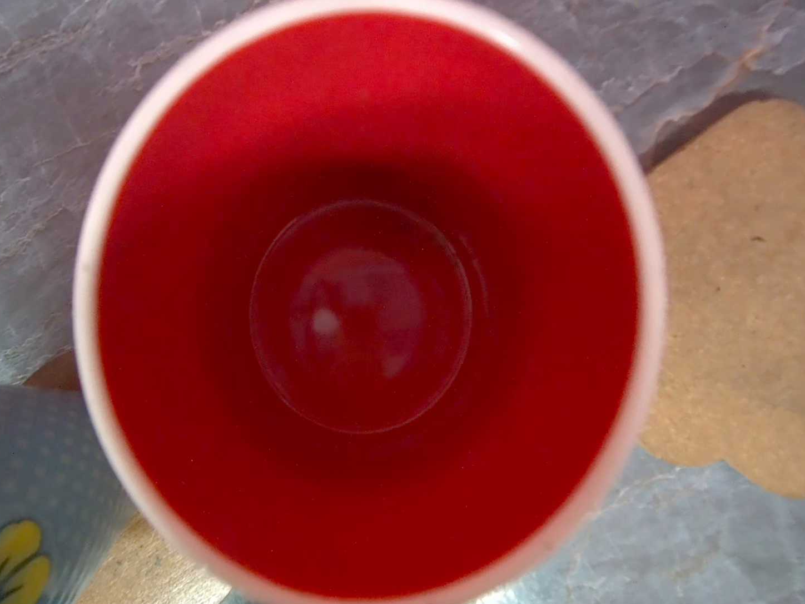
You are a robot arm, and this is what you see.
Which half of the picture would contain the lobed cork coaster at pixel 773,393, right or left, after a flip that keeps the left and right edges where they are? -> right
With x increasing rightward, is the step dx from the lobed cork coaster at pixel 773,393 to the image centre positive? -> no
